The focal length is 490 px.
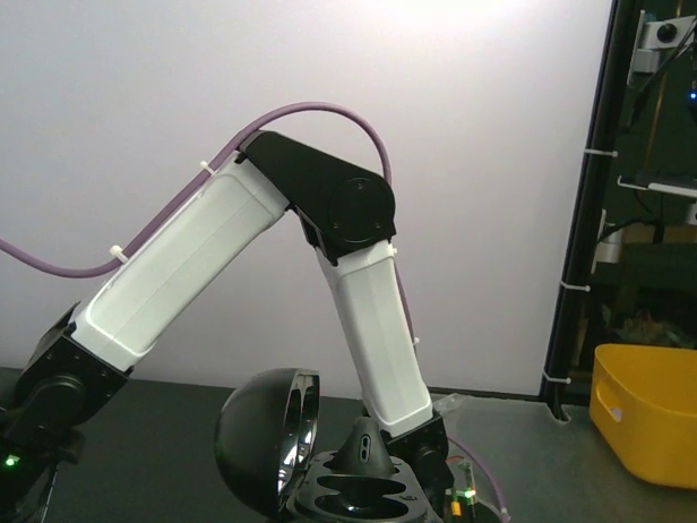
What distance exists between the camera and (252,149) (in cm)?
33.9

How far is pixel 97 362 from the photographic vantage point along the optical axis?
1.141 feet

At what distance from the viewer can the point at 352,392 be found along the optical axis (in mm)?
853

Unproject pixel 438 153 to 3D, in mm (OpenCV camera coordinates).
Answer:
(138, -165, 753)

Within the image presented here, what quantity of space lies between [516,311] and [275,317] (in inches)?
15.78

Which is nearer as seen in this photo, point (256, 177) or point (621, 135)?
point (256, 177)

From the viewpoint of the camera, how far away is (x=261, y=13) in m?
0.72

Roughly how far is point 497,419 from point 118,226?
68.4 centimetres

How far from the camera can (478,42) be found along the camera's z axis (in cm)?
70.8

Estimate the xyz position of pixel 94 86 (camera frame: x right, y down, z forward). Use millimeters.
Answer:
(-389, -268, 756)

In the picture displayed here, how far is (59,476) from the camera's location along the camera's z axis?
58.1 cm

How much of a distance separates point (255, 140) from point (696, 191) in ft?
1.91

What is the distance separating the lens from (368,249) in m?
0.40

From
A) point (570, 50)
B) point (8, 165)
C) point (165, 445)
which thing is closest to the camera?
point (165, 445)

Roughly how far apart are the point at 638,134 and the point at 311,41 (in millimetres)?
495

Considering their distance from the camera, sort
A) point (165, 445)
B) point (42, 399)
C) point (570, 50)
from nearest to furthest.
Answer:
point (42, 399)
point (165, 445)
point (570, 50)

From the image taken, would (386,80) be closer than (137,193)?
Yes

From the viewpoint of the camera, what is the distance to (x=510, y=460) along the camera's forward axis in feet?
2.19

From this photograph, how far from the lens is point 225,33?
2.383 ft

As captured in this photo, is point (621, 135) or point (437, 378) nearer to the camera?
point (621, 135)

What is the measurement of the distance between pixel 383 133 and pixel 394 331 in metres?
0.40

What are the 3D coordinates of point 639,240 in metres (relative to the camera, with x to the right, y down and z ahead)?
(0.461, -0.033, 0.769)

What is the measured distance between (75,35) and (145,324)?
1.962 feet
